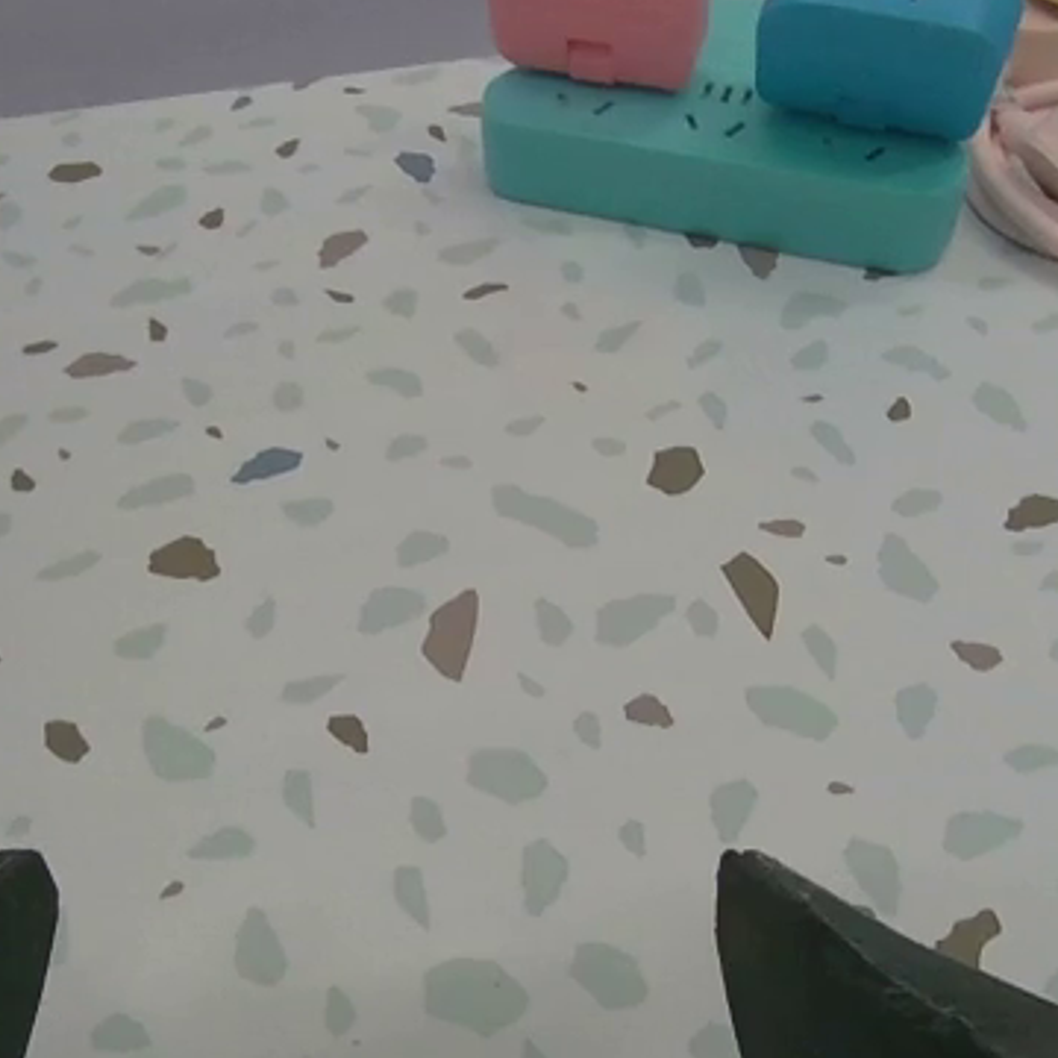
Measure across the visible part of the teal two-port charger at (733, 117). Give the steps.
Actual size ≈ 14.6 cm
Edge pixels: (501, 73), (968, 163)
Size in pixels = √((968 - 501)² + (163 - 73)²) = 476 px
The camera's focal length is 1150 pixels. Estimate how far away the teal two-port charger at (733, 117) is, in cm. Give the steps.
Depth = focal length · actual size / size in pixels = 1150 · 14.6 / 476 = 35.3 cm
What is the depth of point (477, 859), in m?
0.239
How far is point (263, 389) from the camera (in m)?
0.333
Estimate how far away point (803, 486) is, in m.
0.299
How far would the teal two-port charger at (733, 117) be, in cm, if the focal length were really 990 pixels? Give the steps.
Depth = focal length · actual size / size in pixels = 990 · 14.6 / 476 = 30.4 cm
